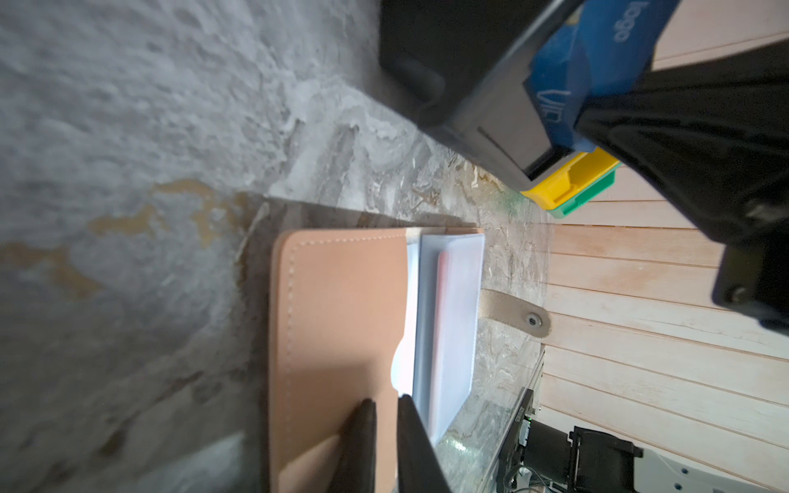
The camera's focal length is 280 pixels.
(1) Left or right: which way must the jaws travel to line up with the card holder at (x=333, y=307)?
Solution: left
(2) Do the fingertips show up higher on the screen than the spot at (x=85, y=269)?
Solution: no
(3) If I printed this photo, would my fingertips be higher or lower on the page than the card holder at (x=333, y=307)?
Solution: lower
